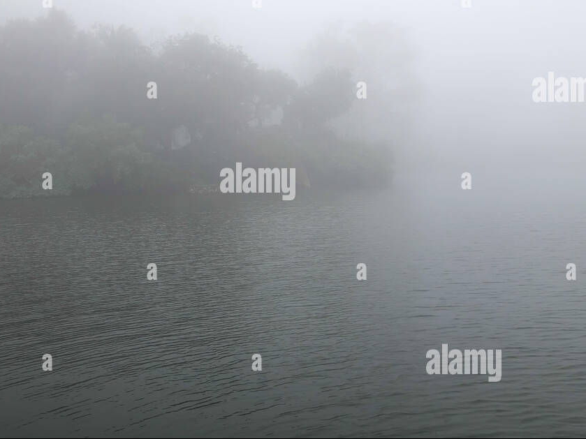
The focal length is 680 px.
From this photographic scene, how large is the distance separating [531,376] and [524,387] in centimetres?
100

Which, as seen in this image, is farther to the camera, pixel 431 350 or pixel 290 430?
pixel 431 350

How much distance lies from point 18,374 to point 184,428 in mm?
6169

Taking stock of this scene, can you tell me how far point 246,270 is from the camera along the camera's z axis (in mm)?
34788

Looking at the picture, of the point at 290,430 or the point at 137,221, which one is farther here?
the point at 137,221

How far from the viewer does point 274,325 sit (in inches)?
977

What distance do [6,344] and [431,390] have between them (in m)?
13.5

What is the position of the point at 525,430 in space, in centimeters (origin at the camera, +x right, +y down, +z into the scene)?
(539, 491, 1614)

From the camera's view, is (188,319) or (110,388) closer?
(110,388)

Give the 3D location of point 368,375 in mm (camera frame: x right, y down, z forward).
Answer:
(2172, 4532, 19851)

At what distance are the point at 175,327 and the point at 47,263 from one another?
576 inches

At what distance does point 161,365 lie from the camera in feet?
66.3

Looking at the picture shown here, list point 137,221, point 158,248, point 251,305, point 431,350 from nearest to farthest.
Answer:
point 431,350 < point 251,305 < point 158,248 < point 137,221

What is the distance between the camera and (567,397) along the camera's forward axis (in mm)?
18140

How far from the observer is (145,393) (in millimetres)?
17982

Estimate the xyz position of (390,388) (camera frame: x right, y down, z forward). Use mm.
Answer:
(2679, 4655, 18908)

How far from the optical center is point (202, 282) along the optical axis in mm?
32064

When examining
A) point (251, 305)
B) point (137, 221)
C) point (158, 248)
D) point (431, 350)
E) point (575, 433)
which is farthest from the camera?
point (137, 221)

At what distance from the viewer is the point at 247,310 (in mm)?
26879

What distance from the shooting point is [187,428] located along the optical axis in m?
16.0

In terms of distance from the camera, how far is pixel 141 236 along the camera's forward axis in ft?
152

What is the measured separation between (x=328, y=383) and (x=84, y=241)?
28781 mm

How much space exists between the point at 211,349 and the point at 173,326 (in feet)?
10.00
